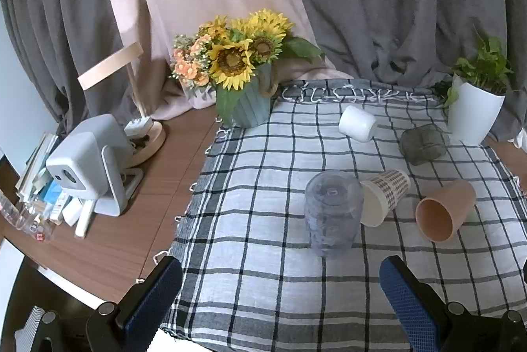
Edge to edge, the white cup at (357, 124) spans 74 millimeters.
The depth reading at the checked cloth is 296 millimeters.
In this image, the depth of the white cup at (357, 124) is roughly 451 millimeters.
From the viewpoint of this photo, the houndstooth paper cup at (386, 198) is 311 millimeters away.
